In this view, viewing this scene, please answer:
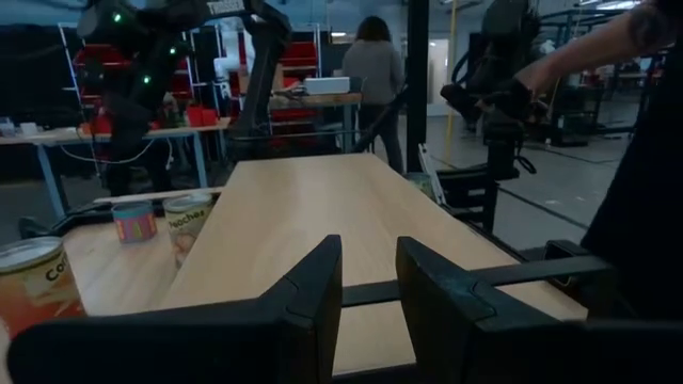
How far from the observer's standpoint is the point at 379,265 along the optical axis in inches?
8.30

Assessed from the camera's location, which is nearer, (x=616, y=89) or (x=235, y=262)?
(x=235, y=262)

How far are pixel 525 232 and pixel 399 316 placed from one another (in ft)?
9.246

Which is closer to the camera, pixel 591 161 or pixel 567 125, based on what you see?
pixel 591 161

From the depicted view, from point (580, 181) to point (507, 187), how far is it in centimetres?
85.8

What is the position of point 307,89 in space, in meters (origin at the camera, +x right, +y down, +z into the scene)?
(-0.256, -0.756, 2.452)

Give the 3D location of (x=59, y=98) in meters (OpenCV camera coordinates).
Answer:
(-2.902, -0.988, 3.482)

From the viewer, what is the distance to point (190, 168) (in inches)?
128.34

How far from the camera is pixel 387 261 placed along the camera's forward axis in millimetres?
215

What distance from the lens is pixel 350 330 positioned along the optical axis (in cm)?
15.7

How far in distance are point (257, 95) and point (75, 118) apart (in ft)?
10.657

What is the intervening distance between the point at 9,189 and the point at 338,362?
5319 millimetres

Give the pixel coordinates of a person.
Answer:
[372, 74]

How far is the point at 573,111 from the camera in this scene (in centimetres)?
544.3

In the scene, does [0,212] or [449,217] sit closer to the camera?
[449,217]

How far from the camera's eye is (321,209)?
0.306 meters

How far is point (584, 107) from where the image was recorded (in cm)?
542.8

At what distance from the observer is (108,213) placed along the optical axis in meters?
0.716
